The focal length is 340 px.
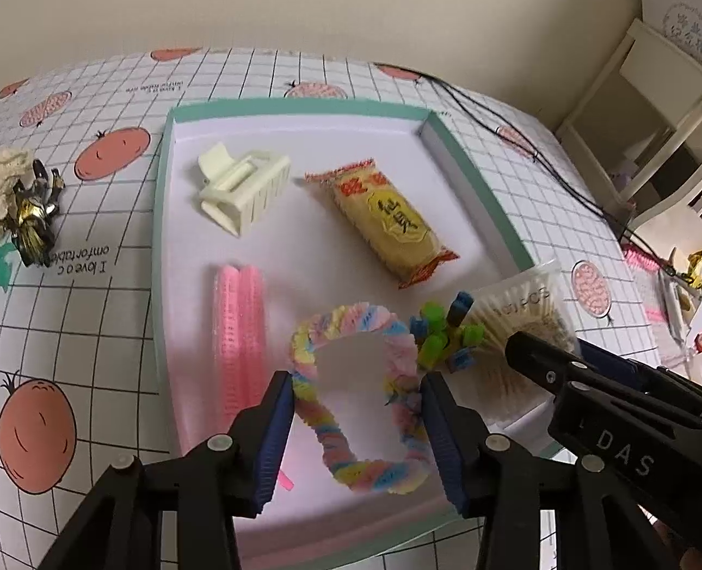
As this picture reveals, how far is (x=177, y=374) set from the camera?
0.15 meters

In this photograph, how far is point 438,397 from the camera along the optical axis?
0.316ft

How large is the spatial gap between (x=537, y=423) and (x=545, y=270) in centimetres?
10.1

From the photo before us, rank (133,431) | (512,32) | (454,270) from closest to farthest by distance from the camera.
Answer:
1. (133,431)
2. (454,270)
3. (512,32)

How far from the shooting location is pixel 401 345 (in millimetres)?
114

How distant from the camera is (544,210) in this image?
0.30 metres

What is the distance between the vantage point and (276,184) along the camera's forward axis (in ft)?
0.65

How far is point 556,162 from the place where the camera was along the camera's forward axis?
375 mm

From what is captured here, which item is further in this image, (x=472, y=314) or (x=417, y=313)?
(x=417, y=313)

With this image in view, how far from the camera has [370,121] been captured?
0.27 m

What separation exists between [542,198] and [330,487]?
0.34 m

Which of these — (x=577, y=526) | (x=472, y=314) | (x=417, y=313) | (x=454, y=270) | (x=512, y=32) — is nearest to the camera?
(x=577, y=526)

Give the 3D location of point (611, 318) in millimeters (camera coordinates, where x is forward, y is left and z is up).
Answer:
(255, -257, -31)

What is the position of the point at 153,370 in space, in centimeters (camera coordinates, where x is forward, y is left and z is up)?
(14.5, 10.1, -4.3)

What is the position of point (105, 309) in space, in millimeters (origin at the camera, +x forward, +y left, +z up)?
(152, 139, -13)

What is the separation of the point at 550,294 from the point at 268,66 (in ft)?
1.18

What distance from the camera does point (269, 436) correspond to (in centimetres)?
8.2

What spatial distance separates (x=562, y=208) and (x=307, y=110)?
0.953ft

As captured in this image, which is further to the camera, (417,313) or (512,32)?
(512,32)

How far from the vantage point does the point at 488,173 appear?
30.3 centimetres

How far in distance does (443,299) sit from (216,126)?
0.21m

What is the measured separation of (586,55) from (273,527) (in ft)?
2.35

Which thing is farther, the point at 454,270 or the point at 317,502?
the point at 454,270
